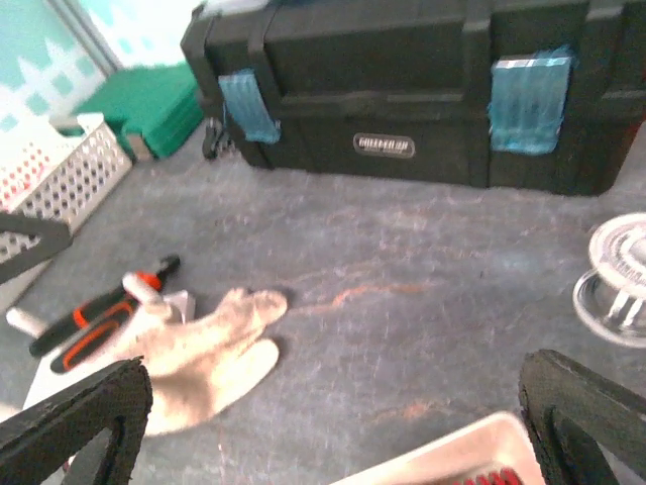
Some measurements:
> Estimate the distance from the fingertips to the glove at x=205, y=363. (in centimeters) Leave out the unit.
26.0
